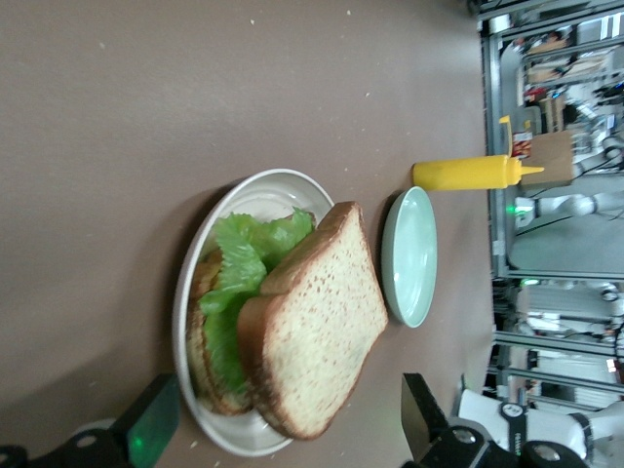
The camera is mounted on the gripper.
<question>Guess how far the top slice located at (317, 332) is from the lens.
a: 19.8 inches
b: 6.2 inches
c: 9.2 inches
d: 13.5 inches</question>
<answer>c</answer>
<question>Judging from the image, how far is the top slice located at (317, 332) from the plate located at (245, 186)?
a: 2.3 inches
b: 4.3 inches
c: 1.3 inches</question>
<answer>b</answer>
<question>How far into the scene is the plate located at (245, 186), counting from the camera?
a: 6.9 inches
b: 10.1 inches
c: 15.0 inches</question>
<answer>b</answer>
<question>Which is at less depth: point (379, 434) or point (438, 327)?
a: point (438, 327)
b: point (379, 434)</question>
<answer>b</answer>
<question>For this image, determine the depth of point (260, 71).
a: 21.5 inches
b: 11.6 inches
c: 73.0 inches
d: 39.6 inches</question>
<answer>b</answer>
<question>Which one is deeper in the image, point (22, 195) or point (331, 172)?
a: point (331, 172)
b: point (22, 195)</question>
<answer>a</answer>
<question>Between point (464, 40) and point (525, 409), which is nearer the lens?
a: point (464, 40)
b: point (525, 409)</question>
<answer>b</answer>
